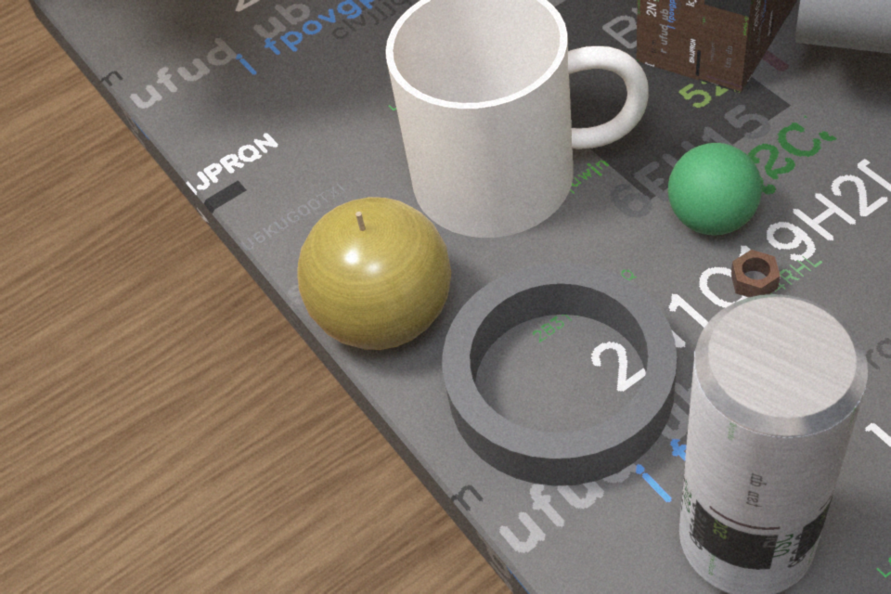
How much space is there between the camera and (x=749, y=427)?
375mm

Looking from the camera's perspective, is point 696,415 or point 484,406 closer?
point 696,415

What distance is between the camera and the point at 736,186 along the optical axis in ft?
1.808

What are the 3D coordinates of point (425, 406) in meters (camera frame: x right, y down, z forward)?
(-0.009, 0.048, 0.546)

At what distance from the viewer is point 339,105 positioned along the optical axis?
2.177 feet

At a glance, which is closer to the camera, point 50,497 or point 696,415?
point 696,415

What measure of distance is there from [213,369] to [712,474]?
1357 mm

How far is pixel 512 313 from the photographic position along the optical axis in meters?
0.557

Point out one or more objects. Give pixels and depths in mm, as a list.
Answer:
- ball (715,188): 551 mm

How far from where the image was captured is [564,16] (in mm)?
685

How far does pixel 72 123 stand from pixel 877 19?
1.703 meters

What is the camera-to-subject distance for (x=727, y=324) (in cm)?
39.4

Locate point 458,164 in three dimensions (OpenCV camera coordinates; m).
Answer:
(0.006, -0.060, 0.558)

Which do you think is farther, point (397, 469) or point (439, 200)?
point (397, 469)

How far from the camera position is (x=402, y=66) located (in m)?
0.575

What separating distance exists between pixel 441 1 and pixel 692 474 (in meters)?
0.262

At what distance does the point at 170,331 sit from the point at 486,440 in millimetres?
1312

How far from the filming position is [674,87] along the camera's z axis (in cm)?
64.3
